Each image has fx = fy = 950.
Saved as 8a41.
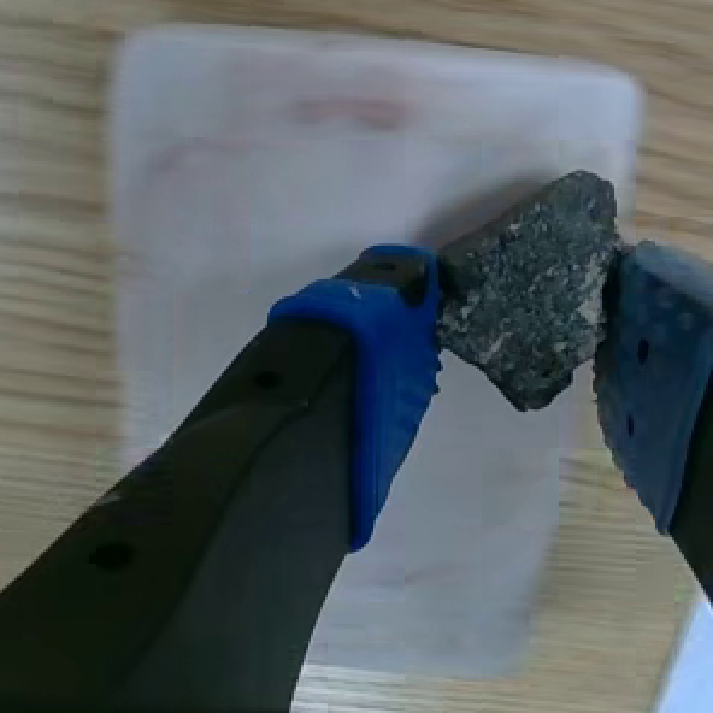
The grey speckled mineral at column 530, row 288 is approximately 0.022 metres in width.
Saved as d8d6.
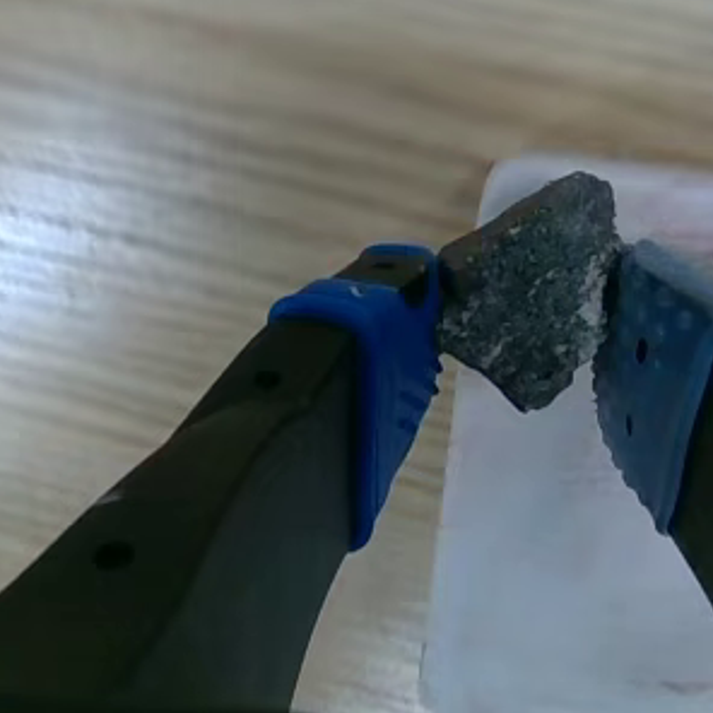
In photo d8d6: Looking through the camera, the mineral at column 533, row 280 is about 0.130 metres away.
